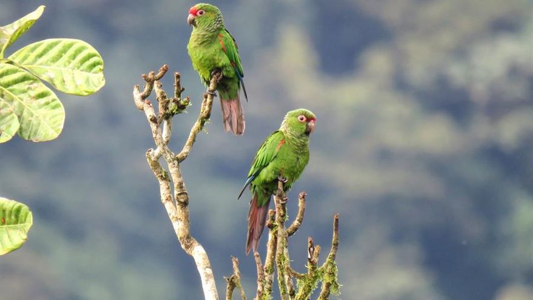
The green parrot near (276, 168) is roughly 0.07 m across.
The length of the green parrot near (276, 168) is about 0.23 m.
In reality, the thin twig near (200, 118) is 0.01 m wide.
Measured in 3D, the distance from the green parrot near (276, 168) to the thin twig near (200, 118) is 0.24 m.
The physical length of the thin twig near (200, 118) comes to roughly 0.12 m.
